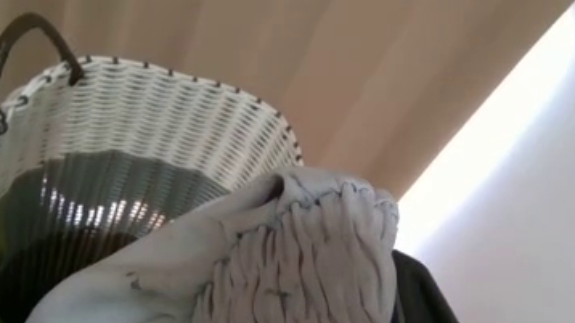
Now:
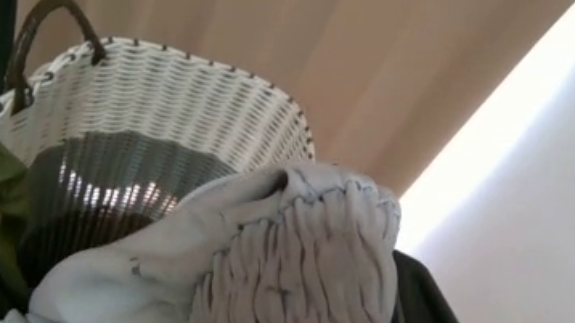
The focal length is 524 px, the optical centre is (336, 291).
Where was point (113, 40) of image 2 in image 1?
[91, 59]
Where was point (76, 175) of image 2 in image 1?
[57, 197]
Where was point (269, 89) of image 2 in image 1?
[255, 103]
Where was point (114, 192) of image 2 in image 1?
[98, 211]
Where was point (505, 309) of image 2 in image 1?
[503, 321]
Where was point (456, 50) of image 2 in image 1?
[447, 56]
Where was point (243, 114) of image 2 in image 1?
[229, 130]
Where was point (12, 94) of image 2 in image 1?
out of view
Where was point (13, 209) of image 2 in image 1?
out of view
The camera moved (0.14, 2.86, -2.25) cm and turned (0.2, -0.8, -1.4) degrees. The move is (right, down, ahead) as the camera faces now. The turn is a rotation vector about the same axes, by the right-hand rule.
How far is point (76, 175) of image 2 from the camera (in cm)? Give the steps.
In image 1: (57, 197)
Lens distortion: small
Corrected for the turn = (57, 197) rotated by (-0.2, 0.8, 1.4) degrees = (69, 193)
Disparity in y = 193 - 175 = 18 px
Pixels from centre = 193 - 291 = -98 px
Depth = (focal length · move down - pixels from centre · move ahead) / disparity = (524 · 2.86 - (-98) · (-2.25)) / 18 = (1498.64 - 220.5) / 18 = 1278.14 / 18 = 71.0 cm
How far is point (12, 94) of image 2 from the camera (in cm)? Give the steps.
In image 1: out of view, so can't triangulate
Estimated depth ≈ 48.2 cm
